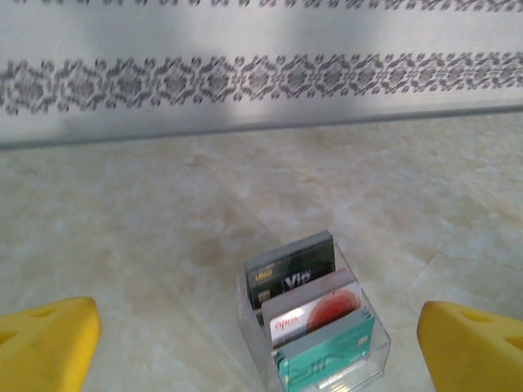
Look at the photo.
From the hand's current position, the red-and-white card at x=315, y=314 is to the right.
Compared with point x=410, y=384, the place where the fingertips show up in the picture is higher.
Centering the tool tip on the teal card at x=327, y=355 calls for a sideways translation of 57 mm right.
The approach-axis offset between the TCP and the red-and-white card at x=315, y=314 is 125 mm.
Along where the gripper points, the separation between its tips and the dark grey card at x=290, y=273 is 153 mm.
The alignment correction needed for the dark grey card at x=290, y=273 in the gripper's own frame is 28 mm right and 109 mm down.
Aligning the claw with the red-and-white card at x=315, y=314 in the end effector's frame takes 46 mm right and 129 mm down.
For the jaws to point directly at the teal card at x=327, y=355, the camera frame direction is down.
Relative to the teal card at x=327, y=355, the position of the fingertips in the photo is higher.
